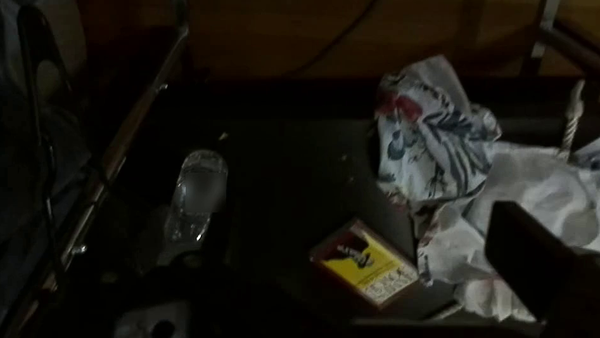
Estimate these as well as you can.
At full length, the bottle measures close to 5 inches.
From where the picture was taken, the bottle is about 25 inches away.
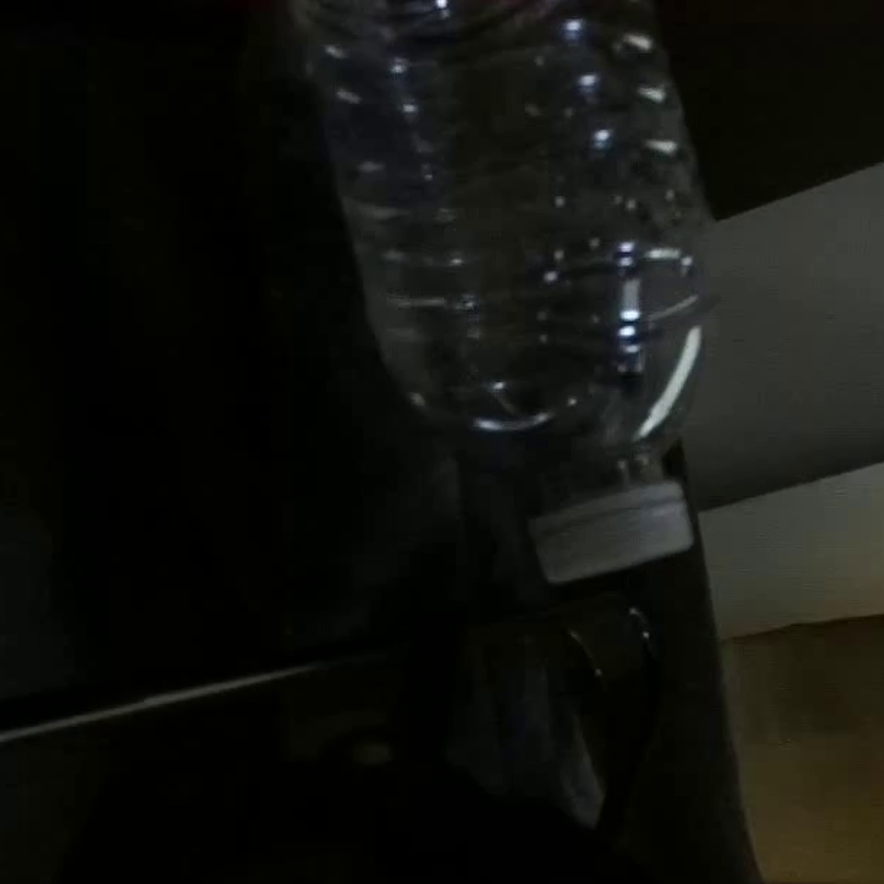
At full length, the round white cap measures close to 1 inch.
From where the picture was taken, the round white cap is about 7 inches away.
